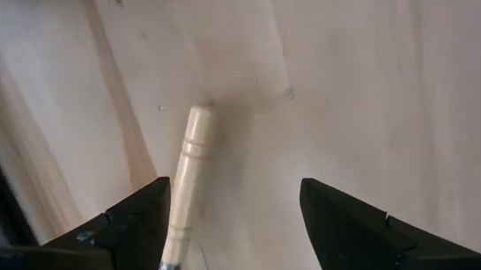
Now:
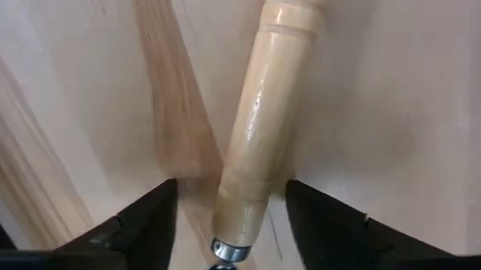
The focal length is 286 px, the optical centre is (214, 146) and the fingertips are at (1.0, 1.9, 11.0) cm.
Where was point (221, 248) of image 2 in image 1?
[163, 265]
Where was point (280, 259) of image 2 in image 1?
out of view
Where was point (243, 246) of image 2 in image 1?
[176, 265]
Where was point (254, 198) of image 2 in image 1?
[180, 236]
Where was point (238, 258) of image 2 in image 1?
out of view
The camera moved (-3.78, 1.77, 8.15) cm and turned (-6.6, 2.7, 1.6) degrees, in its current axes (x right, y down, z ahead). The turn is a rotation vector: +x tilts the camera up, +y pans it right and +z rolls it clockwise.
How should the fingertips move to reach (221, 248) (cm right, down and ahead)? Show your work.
Same point in image 1: (163, 265)
Lens distortion: small
Corrected for the turn = (163, 265) rotated by (6.6, -2.7, -1.6) degrees = (154, 230)
Shift in x = 154 - 221 = -67 px
Pixels from centre = 154 - 214 = -60 px
Depth = (focal length · move right - pixels from centre · move ahead) / shift = (286 · (-3.78) - (-60) · 8.15) / (-67) = (-1081.08 - (-489)) / (-67) = -592.08 / (-67) = 8.8 cm
Right of the camera = (x - centre x) · depth / focal length = (221 - 214) · 8.8 / 286 = 0.2 cm
Down from the camera = (y - centre y) · depth / focal length = (248 - 146) · 8.8 / 286 = 3.1 cm
From the fingertips = (right, down, depth) - fingertips = (0.2, 3.1, 8.8) - (1.0, 1.9, 11.0) = (-0.8, 1.2, -2.2) cm
Between the fingers? yes
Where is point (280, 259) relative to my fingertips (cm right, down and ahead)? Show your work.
Same point in image 1: out of view, so can't triangulate
Estimated depth ≈ 11.7 cm
Right of the camera = (x - centre x) · depth / focal length = (280 - 214) · 11.7 / 286 = 2.7 cm
Down from the camera = (y - centre y) · depth / focal length = (259 - 146) · 11.7 / 286 = 4.6 cm
From the fingertips = (right, down, depth) - fingertips = (2.7, 4.6, 11.7) - (1.0, 1.9, 11.0) = (1.7, 2.7, 0.7) cm
Between the fingers? no
